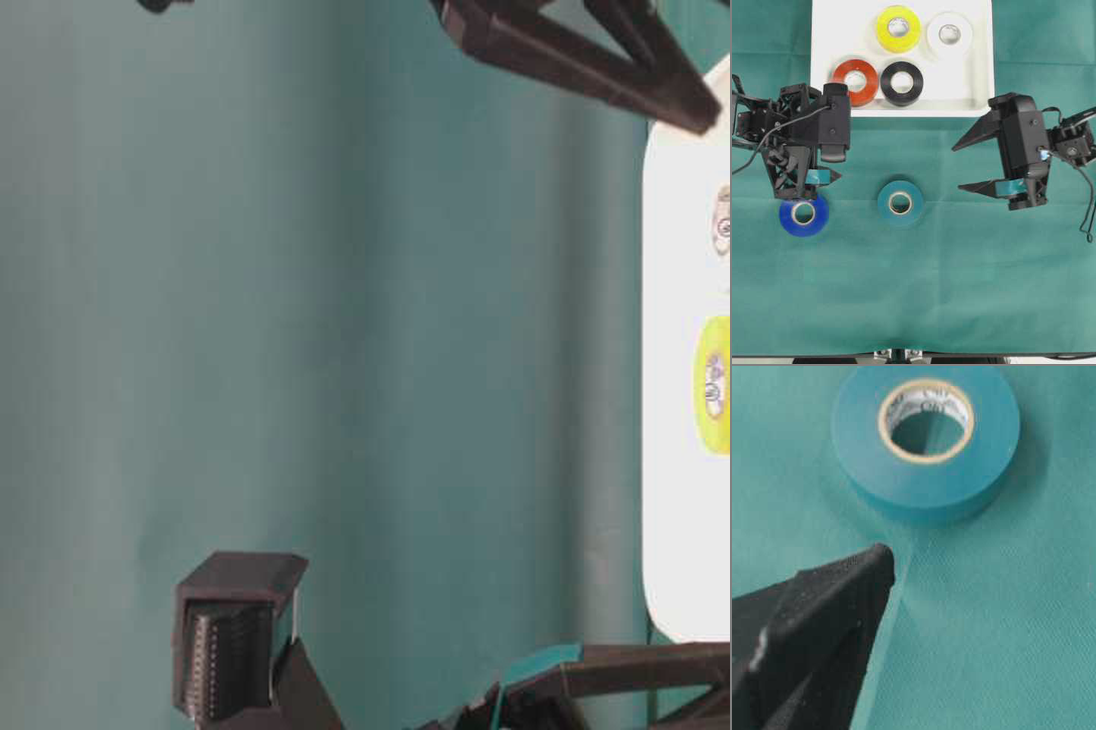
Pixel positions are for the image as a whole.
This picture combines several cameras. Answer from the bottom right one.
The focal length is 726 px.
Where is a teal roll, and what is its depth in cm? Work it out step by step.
Location: (983, 428)
Edge pixels: (831, 432), (1019, 432)
Size in the image = 1019 − 831 = 188 px
True size ≈ 7.1 cm
Depth = focal length × true size / size in the image = 726 × 7.1 / 188 = 27.4 cm
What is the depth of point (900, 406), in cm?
28.9
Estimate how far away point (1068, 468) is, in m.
0.294
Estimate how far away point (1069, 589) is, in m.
0.275
